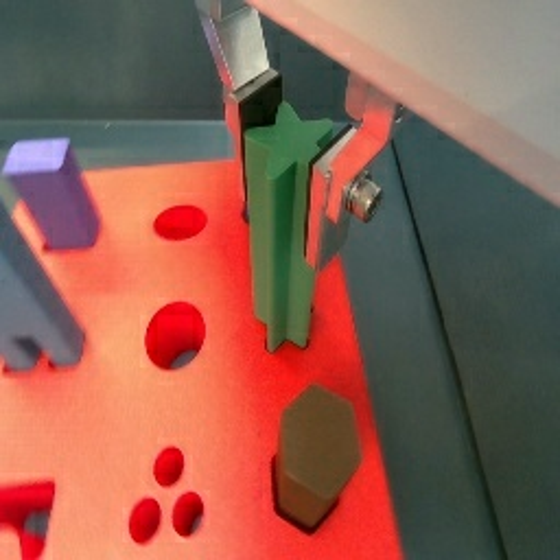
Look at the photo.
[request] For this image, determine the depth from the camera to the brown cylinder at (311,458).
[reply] 12.6 centimeters
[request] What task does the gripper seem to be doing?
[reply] Inserting or removing a shaped peg
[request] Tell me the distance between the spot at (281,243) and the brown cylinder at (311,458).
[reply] 6.7 centimeters
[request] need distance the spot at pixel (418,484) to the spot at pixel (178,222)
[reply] 21.7 centimeters
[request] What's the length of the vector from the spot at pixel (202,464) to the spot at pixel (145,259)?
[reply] 11.1 centimeters
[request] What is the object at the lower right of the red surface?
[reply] A brown hexagonal peg
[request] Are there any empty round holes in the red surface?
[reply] Yes, several
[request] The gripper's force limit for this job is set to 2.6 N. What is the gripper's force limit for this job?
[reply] 2.6 N
